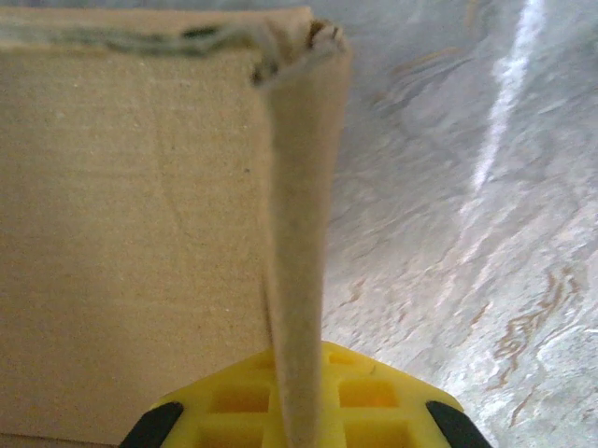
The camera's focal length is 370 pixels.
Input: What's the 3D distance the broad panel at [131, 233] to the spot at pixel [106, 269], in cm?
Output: 1.9 cm
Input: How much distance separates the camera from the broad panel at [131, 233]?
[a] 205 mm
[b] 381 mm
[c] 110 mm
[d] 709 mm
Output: c
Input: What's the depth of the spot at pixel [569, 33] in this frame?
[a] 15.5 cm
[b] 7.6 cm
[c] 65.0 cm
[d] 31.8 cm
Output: b
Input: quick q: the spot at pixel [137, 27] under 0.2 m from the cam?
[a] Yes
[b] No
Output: a
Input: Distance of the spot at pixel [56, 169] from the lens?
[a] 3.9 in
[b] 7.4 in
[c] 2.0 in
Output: a
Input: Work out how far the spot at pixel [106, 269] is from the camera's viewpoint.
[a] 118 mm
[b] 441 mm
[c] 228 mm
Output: a
